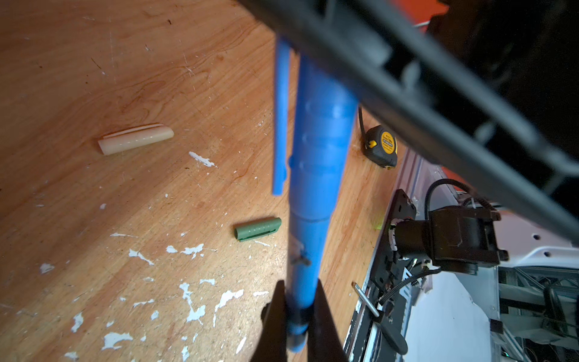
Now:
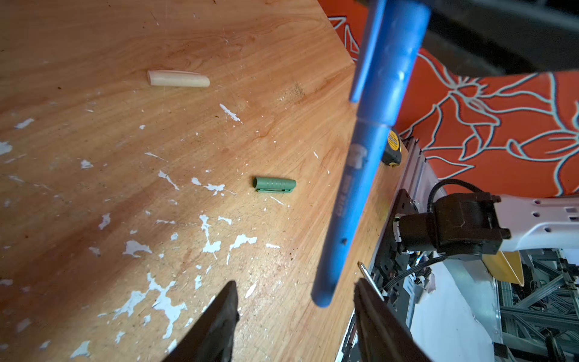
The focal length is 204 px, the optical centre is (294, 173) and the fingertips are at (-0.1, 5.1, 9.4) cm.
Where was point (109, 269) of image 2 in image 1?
out of view
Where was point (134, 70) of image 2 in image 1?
[84, 140]
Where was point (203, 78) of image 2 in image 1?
[163, 130]
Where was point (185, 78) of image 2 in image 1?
[143, 136]
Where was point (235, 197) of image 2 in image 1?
[216, 253]
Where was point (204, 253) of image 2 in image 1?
[189, 322]
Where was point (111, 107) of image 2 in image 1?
[63, 194]
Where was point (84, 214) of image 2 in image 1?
[54, 322]
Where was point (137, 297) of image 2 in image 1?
out of view
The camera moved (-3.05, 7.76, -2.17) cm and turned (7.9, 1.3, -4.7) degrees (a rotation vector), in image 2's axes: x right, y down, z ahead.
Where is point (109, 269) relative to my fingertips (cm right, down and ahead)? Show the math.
Same point in image 1: out of view, so can't triangulate
Depth by eye ≈ 15.2 cm
Right of the camera ≈ -13.9 cm
Down from the camera ≈ 6.7 cm
From the fingertips = (right, down, depth) − fingertips = (-13.9, 6.7, 15.2) − (-0.1, 5.1, 9.4) = (-13.8, 1.6, 5.8) cm
Between the fingers? no
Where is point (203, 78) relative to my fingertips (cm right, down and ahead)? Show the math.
Same point in image 1: (163, 130)
Lens distortion: small
With the camera's turn undone = (163, 130) rotated by (-7.9, -1.3, 4.7) degrees = (162, 148)
Parallax in y = 148 − 78 = 70 px
Pixels from centre = 148 − 173 = -25 px
Depth = (focal length × move down − pixels from centre × move ahead) ÷ parallax = (204 × 7.76 − (-25) × (-2.17)) ÷ 70 = (1583.04 − 54.25) ÷ 70 = 1528.79 ÷ 70 = 21.8 cm
Right of the camera ≈ -9.9 cm
Down from the camera ≈ -9.6 cm
From the fingertips = (right, down, depth) − fingertips = (-9.9, -9.6, 21.8) − (-0.1, 5.1, 9.4) = (-9.8, -14.7, 12.4) cm
Between the fingers? no
